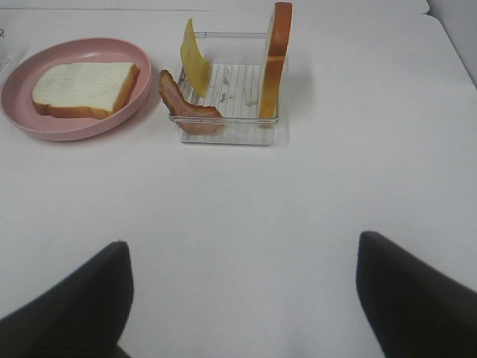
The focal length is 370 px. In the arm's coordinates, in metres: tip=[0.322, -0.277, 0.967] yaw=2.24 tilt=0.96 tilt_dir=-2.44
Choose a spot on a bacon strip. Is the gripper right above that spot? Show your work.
Bacon strip: at (182, 104)
Spot straight below the gripper: below the picture
Error right in the picture ~ -0.070 m
Error up in the picture ~ 0.273 m
Picture right, in the arm's axes = (cos(yaw), sin(yaw)) = (cos(2.24), sin(2.24)) = (-0.620, 0.784)
Picture up, in the arm's axes = (-sin(yaw), cos(yaw)) = (-0.784, -0.620)
Move = error right * picture right + error up * picture up = -0.070 * (-0.620, 0.784) + 0.273 * (-0.784, -0.620) = (-0.171, -0.224) m
Goal = tip + move = (0.322, -0.277) + (-0.171, -0.224) = (0.151, -0.501) m
Distance to move = sqrt((-0.171)**2 + (-0.224)**2) = 0.282 m
Lined up (within 0.02 m)? 0.282 >= 0.02, so no
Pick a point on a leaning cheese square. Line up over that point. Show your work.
Leaning cheese square: at (195, 63)
Spot straight below the gripper: below the picture
Error right in the picture ~ -0.063 m
Error up in the picture ~ 0.374 m
Picture right, in the arm's axes = (cos(yaw), sin(yaw)) = (cos(2.24), sin(2.24)) = (-0.620, 0.784)
Picture up, in the arm's axes = (-sin(yaw), cos(yaw)) = (-0.784, -0.620)
Move = error right * picture right + error up * picture up = -0.063 * (-0.620, 0.784) + 0.374 * (-0.784, -0.620) = (-0.254, -0.281) m
Goal = tip + move = (0.322, -0.277) + (-0.254, -0.281) = (0.068, -0.558) m
Distance to move = sqrt((-0.254)**2 + (-0.281)**2) = 0.379 m
Already lined up (within 0.02 m)? 0.379 >= 0.02, so no
